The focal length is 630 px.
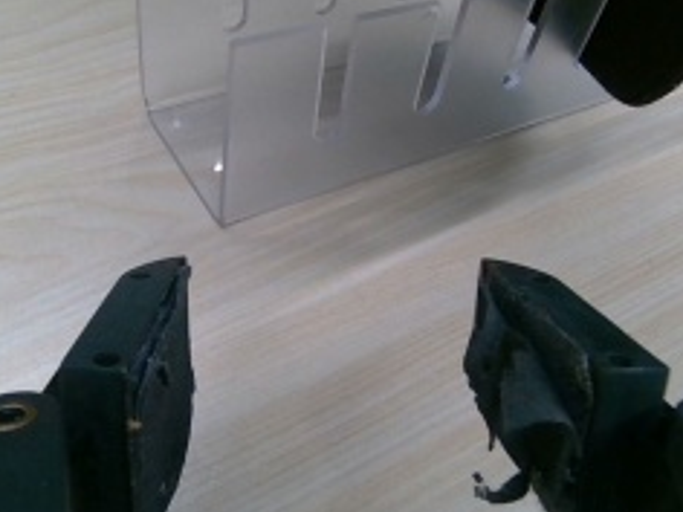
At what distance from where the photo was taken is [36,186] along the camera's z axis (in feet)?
0.680

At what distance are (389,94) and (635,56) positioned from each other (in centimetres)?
8.4

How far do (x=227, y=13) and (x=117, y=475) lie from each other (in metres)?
0.192

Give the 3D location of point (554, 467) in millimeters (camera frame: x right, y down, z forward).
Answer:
(27, 27, 82)

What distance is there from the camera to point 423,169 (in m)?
0.249

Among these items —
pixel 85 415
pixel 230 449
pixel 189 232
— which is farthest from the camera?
pixel 189 232

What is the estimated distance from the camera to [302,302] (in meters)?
0.198

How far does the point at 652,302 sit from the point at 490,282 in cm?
14.7

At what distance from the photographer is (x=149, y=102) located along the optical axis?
23.5cm

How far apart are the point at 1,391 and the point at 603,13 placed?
226 mm

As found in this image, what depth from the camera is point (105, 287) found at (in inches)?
7.35

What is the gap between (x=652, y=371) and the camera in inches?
2.94

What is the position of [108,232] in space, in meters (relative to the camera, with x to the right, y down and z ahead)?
(-0.077, -0.008, 0.201)

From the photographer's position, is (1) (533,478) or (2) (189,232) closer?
(1) (533,478)

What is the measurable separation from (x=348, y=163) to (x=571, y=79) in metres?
0.107

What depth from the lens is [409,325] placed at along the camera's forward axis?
200 millimetres

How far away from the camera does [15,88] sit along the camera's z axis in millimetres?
237

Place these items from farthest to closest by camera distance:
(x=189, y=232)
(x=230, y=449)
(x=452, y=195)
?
(x=452, y=195), (x=189, y=232), (x=230, y=449)

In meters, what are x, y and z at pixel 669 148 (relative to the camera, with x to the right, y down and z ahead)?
(0.141, -0.046, 0.287)

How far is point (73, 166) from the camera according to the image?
0.216m

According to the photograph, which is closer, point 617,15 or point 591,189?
point 617,15

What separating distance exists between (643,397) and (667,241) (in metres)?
0.194

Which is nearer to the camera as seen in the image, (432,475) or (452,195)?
(432,475)
